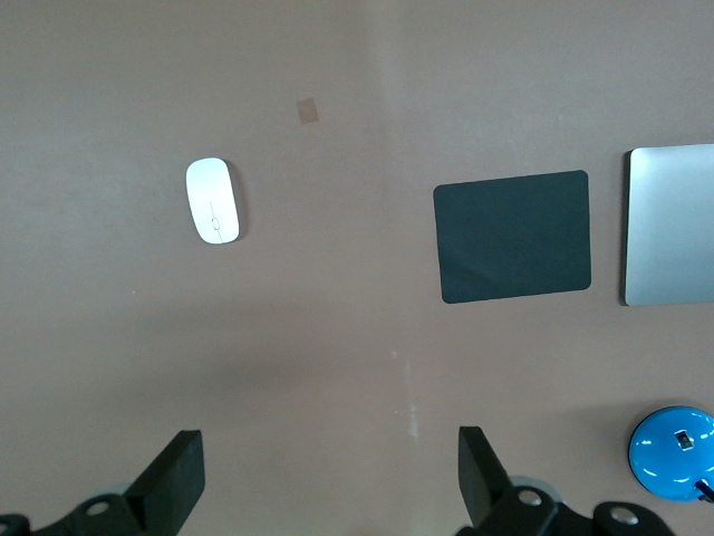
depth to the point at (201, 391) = 63 cm.
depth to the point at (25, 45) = 56 cm.
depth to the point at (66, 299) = 61 cm.
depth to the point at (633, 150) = 56 cm.
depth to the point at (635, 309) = 60 cm.
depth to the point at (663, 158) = 56 cm.
